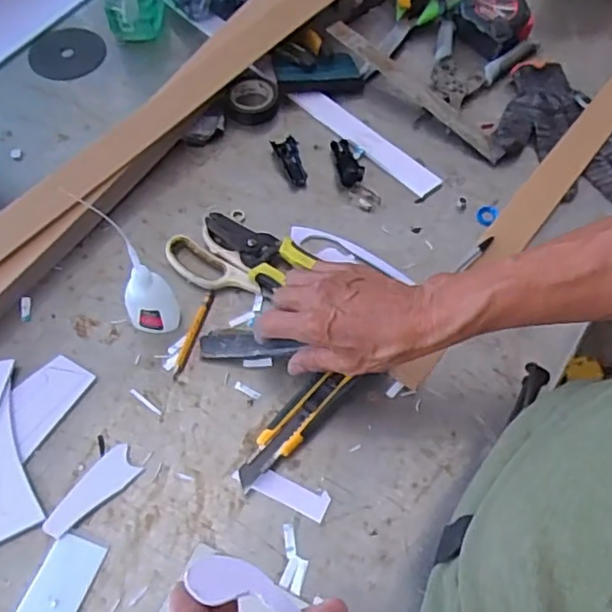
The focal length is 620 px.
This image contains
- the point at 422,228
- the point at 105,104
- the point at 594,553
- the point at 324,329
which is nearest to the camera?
the point at 594,553

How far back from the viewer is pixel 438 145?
2.236ft

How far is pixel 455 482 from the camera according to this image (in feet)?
1.641

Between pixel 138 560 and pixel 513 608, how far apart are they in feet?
0.957

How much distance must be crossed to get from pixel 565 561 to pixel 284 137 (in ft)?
1.706

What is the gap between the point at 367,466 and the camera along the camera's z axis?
50.3 cm

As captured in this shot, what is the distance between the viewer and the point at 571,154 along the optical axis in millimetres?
666

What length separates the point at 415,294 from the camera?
453 millimetres

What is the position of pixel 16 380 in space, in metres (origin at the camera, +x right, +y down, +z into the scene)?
(-0.249, 0.064, 0.537)

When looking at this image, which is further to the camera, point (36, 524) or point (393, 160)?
point (393, 160)

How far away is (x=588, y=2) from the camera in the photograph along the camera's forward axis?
2.711 feet

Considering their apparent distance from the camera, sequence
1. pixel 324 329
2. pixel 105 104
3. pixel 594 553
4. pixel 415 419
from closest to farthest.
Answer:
pixel 594 553, pixel 324 329, pixel 415 419, pixel 105 104

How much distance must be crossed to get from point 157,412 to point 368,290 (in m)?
0.208

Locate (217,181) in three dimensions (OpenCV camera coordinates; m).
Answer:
(-0.092, -0.130, 0.650)

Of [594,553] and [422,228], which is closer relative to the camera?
[594,553]

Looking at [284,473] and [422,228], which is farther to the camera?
[422,228]

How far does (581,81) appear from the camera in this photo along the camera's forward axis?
28.68 inches

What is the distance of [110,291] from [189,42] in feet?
1.208

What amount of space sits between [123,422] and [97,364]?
6.0 cm

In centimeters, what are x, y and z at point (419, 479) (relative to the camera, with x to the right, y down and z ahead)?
(9.1, 13.9, 50.0)

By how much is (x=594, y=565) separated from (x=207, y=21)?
71.5cm

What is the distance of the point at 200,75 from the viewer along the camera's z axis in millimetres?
675

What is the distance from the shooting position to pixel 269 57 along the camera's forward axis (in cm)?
71.8
